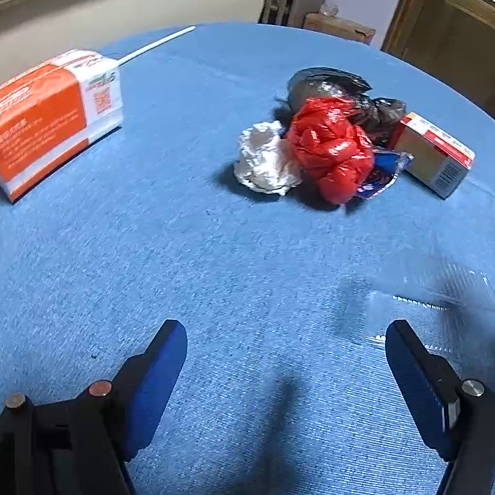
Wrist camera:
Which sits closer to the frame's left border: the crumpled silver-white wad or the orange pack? the orange pack
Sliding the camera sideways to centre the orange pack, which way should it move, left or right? left
